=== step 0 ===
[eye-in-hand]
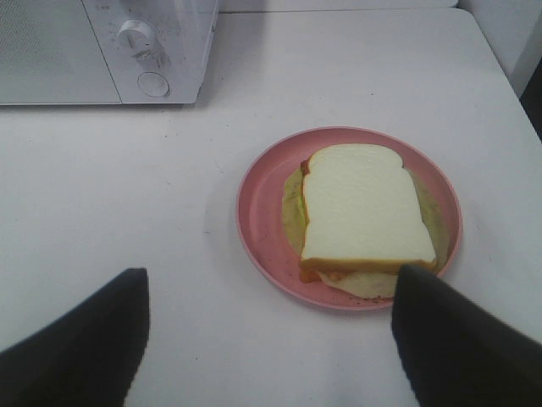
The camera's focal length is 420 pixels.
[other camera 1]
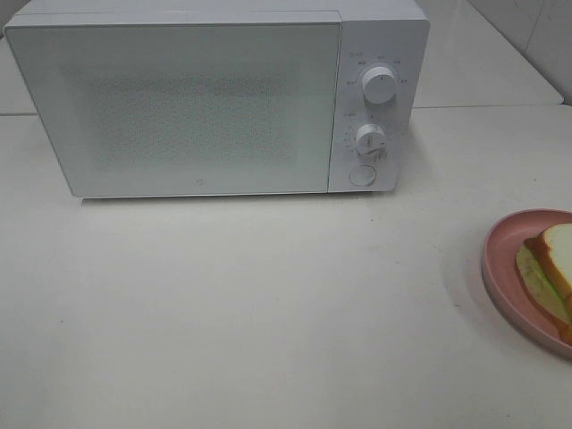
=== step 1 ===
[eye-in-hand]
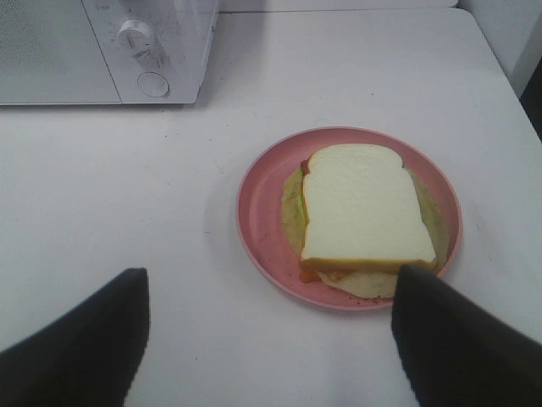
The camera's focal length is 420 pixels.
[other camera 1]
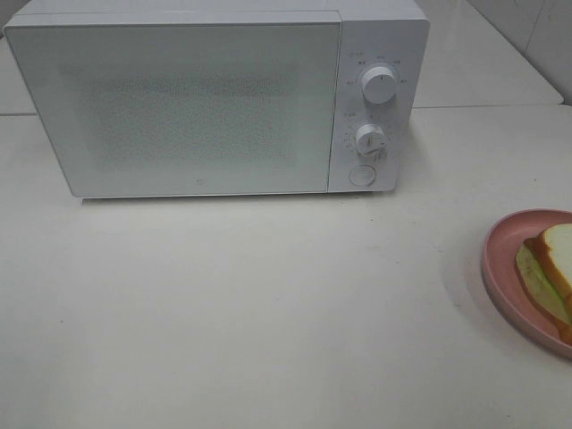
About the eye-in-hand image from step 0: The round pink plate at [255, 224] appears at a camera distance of 41.7 centimeters.
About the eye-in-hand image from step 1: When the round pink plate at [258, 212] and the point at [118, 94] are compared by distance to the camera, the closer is the round pink plate at [258, 212].
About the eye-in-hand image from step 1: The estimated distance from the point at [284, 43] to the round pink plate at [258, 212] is 31.6 centimeters.
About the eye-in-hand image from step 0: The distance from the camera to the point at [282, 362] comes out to 34.0 centimeters.
